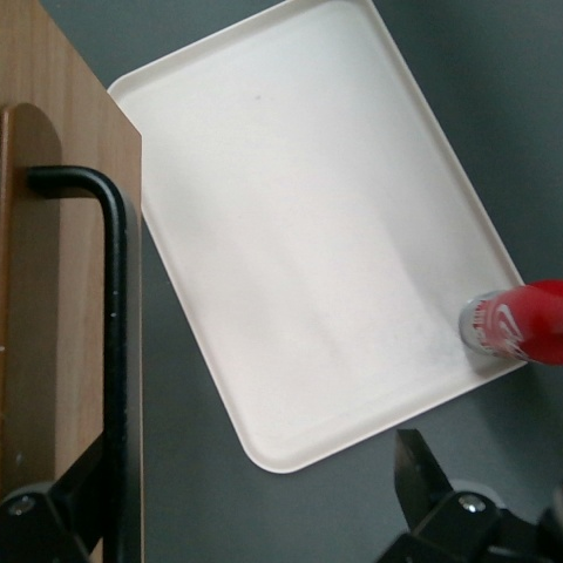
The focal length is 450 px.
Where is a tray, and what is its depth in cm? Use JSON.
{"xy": [325, 237], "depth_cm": 40.1}
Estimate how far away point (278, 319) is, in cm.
39.6
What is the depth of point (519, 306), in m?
0.28
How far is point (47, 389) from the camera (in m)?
0.14
